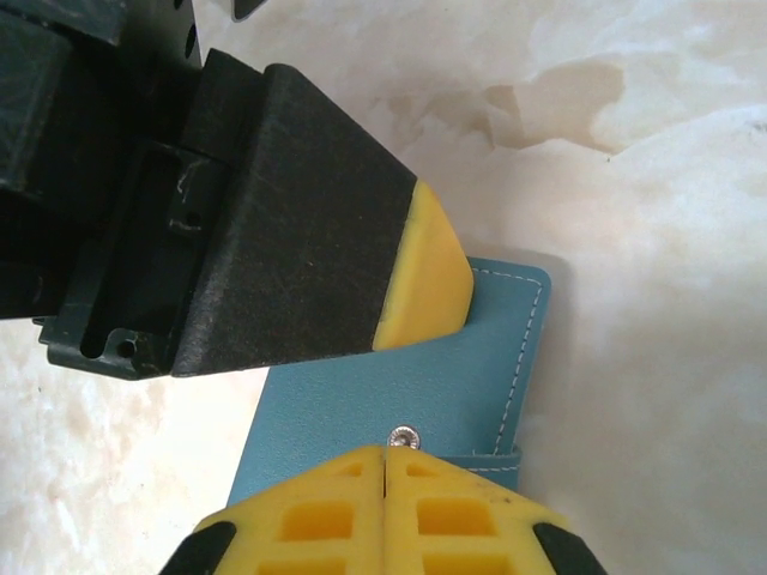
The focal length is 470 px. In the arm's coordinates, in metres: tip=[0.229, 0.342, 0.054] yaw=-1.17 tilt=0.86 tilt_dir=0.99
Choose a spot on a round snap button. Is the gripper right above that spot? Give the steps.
Round snap button: at (404, 436)
Where the gripper would land: (454, 456)
Error right in the picture ≈ -0.008 m
Error up in the picture ≈ 0.006 m
Picture right, in the arm's axes = (cos(yaw), sin(yaw)) = (cos(-1.17), sin(-1.17)) = (0.390, -0.921)
Picture up, in the arm's axes = (-sin(yaw), cos(yaw)) = (0.921, 0.390)
Move = error right × picture right + error up × picture up = -0.008 × (0.390, -0.921) + 0.006 × (0.921, 0.390) = (0.002, 0.010) m
New position = tip + move = (0.229, 0.342) + (0.002, 0.010) = (0.231, 0.352) m
Length of the move = √(0.002² + 0.010²) = 0.010 m
Lined up (within 0.02 m)? 0.010 < 0.02, so yes
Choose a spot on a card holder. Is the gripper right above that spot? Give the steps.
Card holder: at (384, 377)
Where the gripper would land: (454, 456)
Error right in the picture ≈ -0.019 m
Error up in the picture ≈ 0.020 m
Picture right, in the arm's axes = (cos(yaw), sin(yaw)) = (cos(-1.17), sin(-1.17)) = (0.390, -0.921)
Picture up, in the arm's axes = (-sin(yaw), cos(yaw)) = (0.921, 0.390)
Move = error right × picture right + error up × picture up = -0.019 × (0.390, -0.921) + 0.020 × (0.921, 0.390) = (0.011, 0.025) m
New position = tip + move = (0.229, 0.342) + (0.011, 0.025) = (0.240, 0.367) m
Length of the move = √(0.011² + 0.025²) = 0.027 m
Lined up (within 0.02 m)? 0.027 ≥ 0.02, so no
